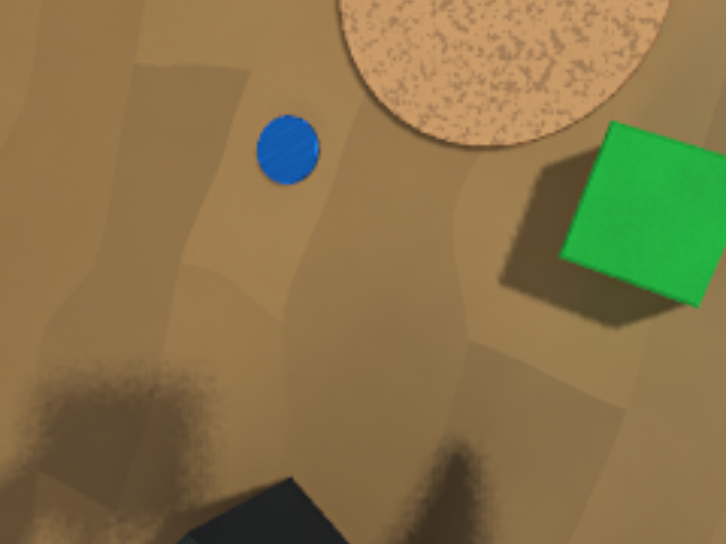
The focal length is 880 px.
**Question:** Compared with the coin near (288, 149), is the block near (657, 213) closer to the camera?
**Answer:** Yes.

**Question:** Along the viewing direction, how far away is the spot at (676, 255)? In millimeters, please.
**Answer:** 193 millimeters.

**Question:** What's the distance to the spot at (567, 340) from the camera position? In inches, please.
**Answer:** 9.2 inches.

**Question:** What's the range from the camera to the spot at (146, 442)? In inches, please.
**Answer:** 11.3 inches.

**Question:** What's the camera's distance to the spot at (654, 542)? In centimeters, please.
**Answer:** 22.7 centimeters.

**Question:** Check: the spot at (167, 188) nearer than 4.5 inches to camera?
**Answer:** No.

